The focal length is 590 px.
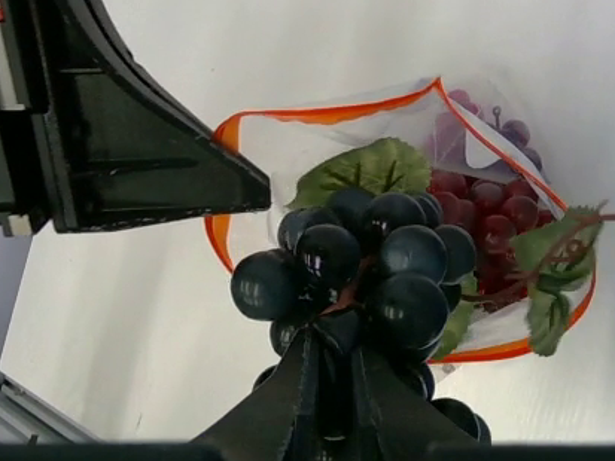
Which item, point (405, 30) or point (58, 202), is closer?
point (58, 202)

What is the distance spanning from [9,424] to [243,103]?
0.503 m

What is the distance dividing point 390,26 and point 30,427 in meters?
0.620

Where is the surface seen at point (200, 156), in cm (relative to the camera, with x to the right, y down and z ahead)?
(-4.5, -3.1, 25.1)

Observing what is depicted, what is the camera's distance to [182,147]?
0.815ft

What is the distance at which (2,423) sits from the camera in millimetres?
750

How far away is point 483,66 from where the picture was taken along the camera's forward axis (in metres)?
0.466

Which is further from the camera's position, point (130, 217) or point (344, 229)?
point (130, 217)

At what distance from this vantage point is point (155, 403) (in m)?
0.607

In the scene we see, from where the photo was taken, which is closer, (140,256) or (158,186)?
(158,186)

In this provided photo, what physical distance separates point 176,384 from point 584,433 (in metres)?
0.389

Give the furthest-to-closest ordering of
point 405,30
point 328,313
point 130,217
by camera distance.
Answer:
1. point 405,30
2. point 130,217
3. point 328,313

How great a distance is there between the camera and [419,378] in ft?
0.443

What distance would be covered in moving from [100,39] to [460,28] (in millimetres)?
339

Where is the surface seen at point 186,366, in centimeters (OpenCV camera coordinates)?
(-12.2, 13.8, 59.1)

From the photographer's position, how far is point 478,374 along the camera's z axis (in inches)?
16.65

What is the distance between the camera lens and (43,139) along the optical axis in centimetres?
22.9

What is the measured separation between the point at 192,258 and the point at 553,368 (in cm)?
36.9

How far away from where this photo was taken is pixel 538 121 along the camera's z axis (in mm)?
433

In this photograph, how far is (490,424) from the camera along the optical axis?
411mm

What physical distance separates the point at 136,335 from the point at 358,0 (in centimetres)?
41.2

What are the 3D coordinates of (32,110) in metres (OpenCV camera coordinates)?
(-0.101, -0.044, 0.222)

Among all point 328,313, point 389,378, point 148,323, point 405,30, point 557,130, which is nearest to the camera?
point 389,378
